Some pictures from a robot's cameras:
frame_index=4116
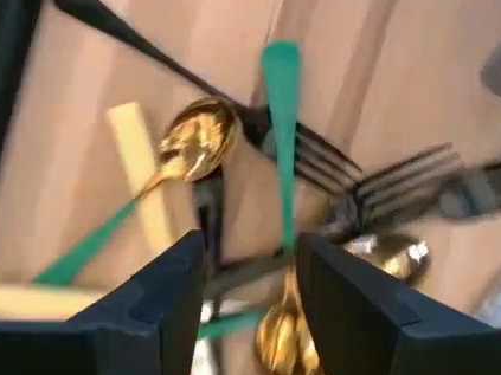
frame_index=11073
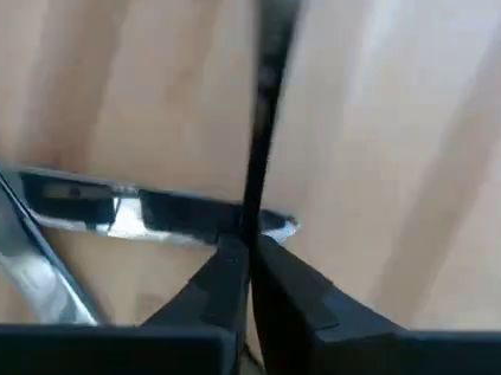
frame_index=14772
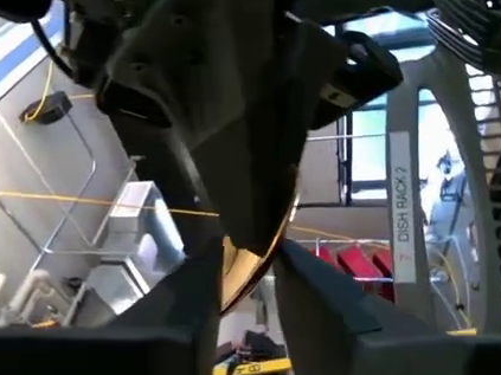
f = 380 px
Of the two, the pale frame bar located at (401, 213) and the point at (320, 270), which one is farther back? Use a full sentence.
When the pale frame bar located at (401, 213) and the point at (320, 270) are compared by camera distance, the farther is the pale frame bar located at (401, 213).
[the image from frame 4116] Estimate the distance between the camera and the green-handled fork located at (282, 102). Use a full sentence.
The depth of the green-handled fork located at (282, 102) is 0.217 m.
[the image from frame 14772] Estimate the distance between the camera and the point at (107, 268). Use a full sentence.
The point at (107, 268) is at a depth of 3.683 m.
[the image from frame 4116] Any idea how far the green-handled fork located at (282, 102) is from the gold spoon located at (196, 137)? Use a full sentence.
As the crow flies, the green-handled fork located at (282, 102) to the gold spoon located at (196, 137) is 0.053 m.
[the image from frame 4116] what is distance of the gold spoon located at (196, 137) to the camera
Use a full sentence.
Relative to the camera, the gold spoon located at (196, 137) sits at a depth of 0.204 m.
